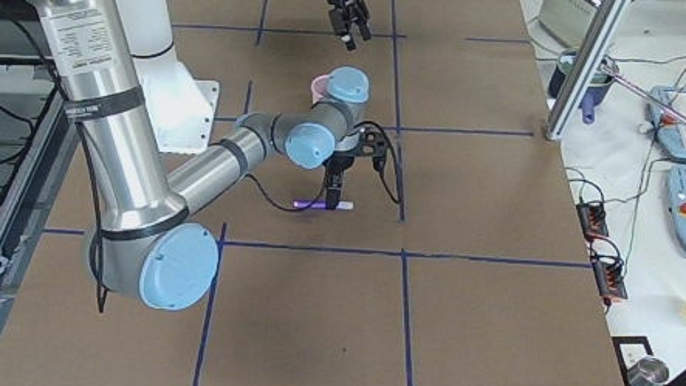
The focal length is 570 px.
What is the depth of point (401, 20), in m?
1.760
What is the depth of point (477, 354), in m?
1.105
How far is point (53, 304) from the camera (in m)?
1.164
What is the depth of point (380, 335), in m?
1.127
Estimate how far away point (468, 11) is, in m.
1.785
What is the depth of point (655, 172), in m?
1.525
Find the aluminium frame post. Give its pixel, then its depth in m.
(604, 44), 1.204 m
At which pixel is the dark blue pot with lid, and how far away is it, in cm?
(598, 93), 164.8 cm
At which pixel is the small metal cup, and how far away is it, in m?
(648, 375), 1.089 m
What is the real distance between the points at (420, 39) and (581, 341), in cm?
102.1
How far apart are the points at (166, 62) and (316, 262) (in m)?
0.577
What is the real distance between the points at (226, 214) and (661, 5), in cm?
175.9
